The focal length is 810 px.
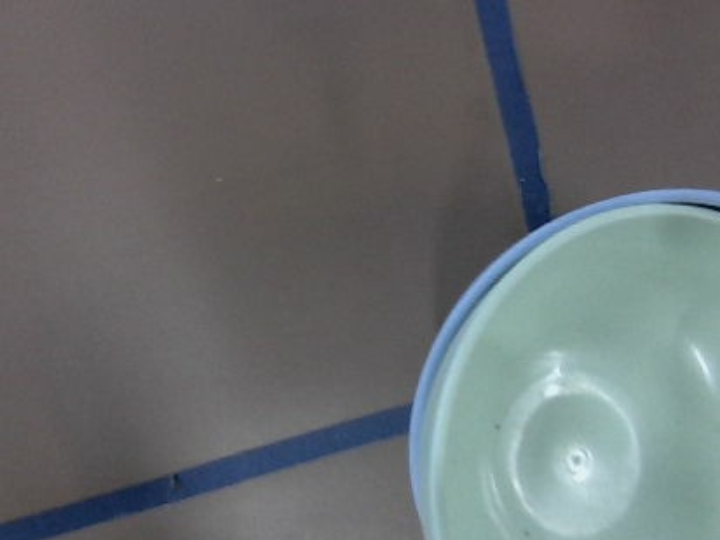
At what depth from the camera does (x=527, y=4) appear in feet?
0.830

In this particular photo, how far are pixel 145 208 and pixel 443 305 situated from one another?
0.334 ft

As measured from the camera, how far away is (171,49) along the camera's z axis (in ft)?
0.839

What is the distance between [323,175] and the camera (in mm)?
262

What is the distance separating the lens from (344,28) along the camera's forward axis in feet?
0.835

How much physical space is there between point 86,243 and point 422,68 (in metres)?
0.122

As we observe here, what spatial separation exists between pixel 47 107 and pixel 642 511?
0.754 feet

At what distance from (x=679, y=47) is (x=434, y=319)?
117 mm

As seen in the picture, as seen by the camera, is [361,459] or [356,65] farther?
[361,459]

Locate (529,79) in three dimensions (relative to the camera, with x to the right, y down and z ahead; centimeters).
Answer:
(5.4, -6.1, 25.7)

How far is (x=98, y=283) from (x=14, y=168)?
44 mm

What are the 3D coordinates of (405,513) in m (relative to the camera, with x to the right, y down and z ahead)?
(0.016, 0.085, 0.281)

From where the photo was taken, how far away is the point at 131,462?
0.278 meters

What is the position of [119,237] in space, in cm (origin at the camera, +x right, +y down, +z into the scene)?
(-7.7, -1.0, 26.5)

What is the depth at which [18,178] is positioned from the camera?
262 millimetres

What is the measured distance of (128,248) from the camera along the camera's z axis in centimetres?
26.6

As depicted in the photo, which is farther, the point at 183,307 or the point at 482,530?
the point at 183,307

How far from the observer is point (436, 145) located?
260 millimetres

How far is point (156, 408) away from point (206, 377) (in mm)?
20

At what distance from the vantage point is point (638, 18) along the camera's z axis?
0.832 feet
